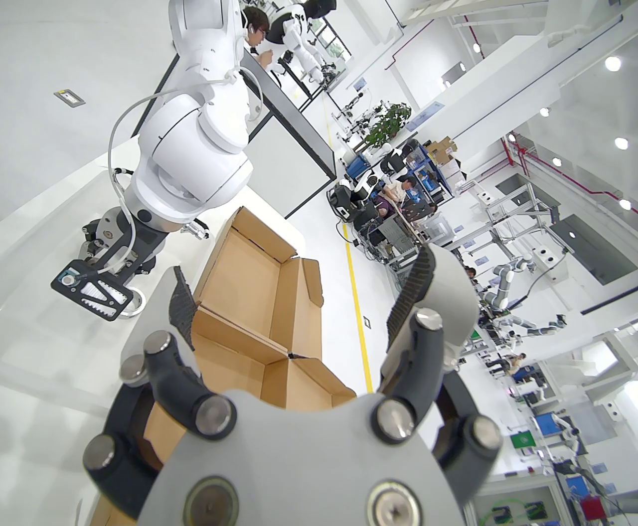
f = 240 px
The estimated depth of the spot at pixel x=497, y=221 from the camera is 383 centimetres.
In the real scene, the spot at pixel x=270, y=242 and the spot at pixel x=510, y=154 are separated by 817 centimetres, point to point.
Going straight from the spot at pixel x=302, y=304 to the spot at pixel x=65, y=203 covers 53 centimetres.
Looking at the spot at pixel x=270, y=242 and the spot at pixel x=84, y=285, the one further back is the spot at pixel x=270, y=242.
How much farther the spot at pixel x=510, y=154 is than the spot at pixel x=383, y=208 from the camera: 173 centimetres.
